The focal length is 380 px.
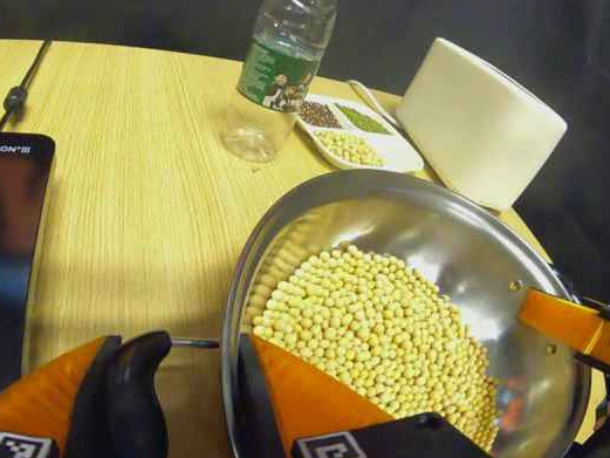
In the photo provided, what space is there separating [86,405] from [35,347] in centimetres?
9.5

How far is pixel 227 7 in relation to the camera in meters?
0.488

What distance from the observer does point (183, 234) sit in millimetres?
244

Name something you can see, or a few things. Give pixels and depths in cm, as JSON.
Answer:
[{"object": "pot handle", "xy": [138, 424], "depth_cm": 9.1}]

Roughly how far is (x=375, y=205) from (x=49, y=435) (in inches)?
8.89

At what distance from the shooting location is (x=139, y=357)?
11.5 centimetres

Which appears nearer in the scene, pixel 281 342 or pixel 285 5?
pixel 281 342

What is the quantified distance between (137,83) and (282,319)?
0.352 meters

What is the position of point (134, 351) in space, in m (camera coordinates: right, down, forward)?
(-0.056, 0.052, 0.117)

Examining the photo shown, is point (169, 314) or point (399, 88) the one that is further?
point (399, 88)

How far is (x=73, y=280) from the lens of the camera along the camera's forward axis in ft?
0.598

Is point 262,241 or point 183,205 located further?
point 183,205

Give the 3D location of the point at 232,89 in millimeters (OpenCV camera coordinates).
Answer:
(-84, -200, 438)

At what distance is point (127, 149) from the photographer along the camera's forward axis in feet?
0.933

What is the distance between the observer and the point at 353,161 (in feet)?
1.207

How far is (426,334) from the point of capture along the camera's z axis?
24.0 centimetres

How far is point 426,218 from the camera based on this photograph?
0.879ft

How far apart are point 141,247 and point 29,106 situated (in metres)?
0.221
